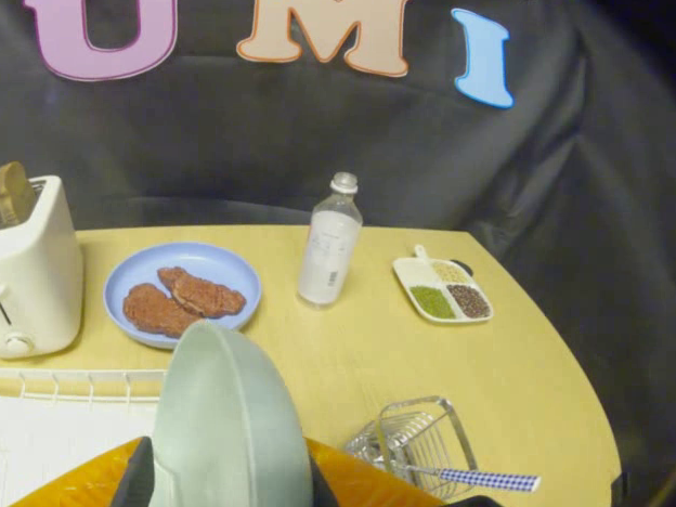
Out of the spot at (284, 209) and the spot at (134, 390), closest to the camera is the spot at (134, 390).
Measured from the camera, the spot at (113, 205) is 660 millimeters away.
In the real scene, the spot at (310, 165) and the spot at (113, 205) are separated by 446 millimeters, point to point.
Between the spot at (302, 388) and the spot at (134, 390), the distance is 185 millimeters.
The spot at (382, 192) and the spot at (244, 210) sit about 328 millimeters from each other.
The scene depth at the spot at (310, 165) is 755 millimeters.
Looking at the spot at (302, 388) and the spot at (382, 192), what sits nearer the lens is the spot at (302, 388).
From the lens, the spot at (244, 210) is about 775 millimeters away.
